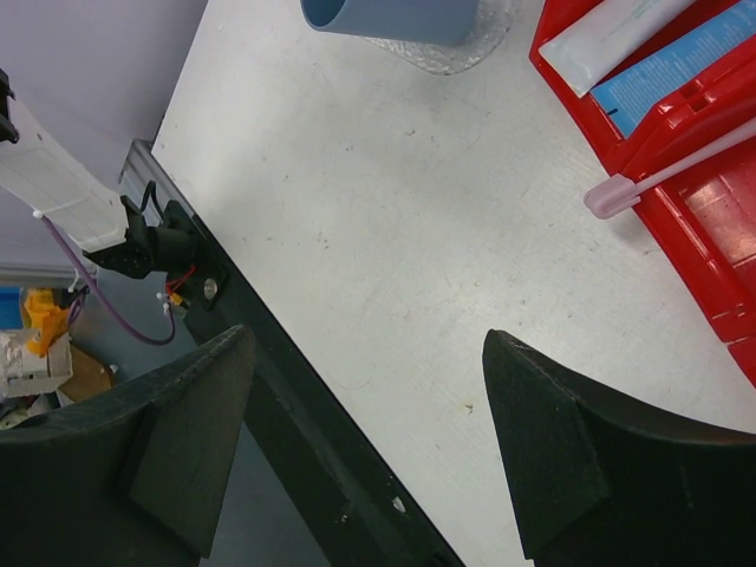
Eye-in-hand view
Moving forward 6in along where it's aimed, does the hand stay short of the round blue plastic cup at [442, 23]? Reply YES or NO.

YES

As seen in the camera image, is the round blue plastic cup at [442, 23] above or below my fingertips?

above

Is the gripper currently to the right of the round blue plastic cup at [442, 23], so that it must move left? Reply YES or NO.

NO

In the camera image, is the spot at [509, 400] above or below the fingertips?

below

